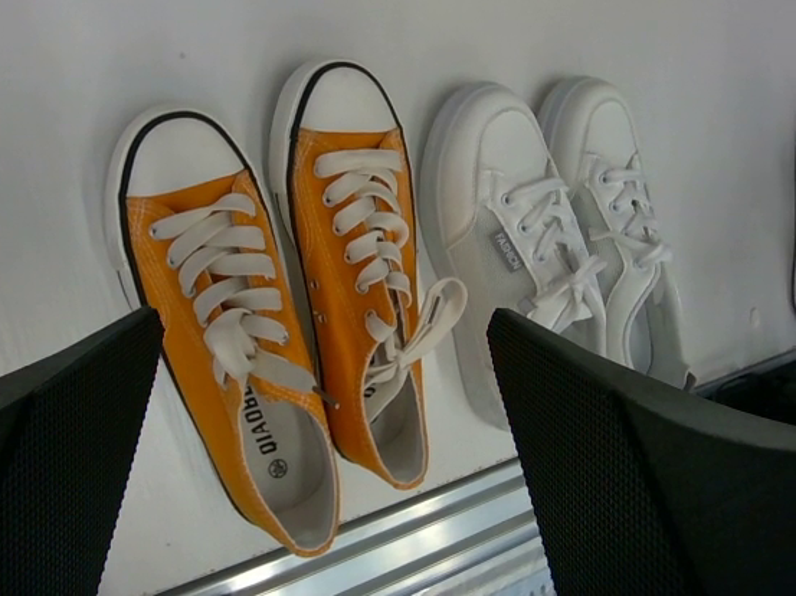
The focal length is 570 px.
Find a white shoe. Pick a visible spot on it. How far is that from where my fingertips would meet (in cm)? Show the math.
Where the fingertips would meet: pixel (324, 322), depth: about 14.9 cm
White shoe: pixel (500, 228), depth: about 34.9 cm
Forward = object depth - fingertip depth = 34.9 - 14.9 = 20.0 cm
Right of the fingertips: about 10.4 cm
Down from the fingertips: about -3.4 cm
Straight-line distance = sqrt(forward^2 + right^2 + down^2) = sqrt(20.0^2 + 10.4^2 + (-3.4)^2) = 22.8 cm
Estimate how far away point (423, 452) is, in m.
0.319
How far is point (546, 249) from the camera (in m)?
0.343
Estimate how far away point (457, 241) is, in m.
0.363
